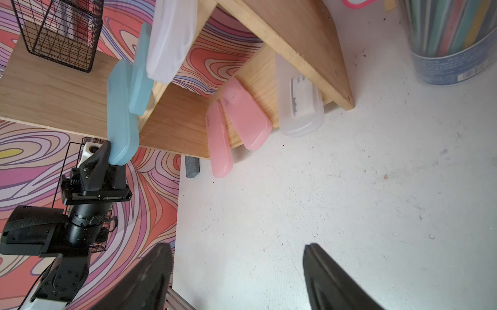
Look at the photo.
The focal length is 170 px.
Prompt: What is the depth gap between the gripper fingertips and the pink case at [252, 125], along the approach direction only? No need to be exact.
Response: Looks like 0.30 meters.

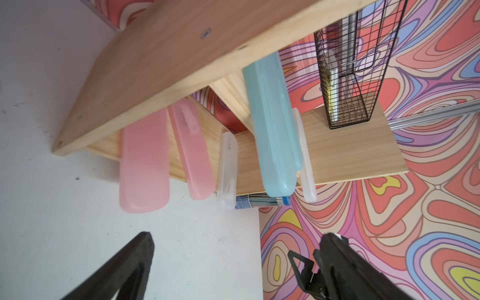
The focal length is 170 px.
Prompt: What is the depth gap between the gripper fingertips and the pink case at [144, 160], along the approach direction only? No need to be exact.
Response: Looks like 0.17 meters.

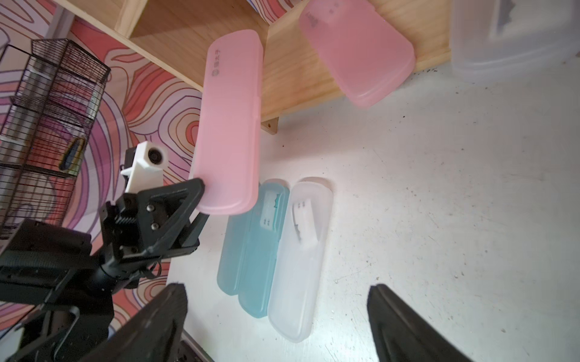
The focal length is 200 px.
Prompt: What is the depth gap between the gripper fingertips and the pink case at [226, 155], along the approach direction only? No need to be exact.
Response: Looks like 0.16 meters.

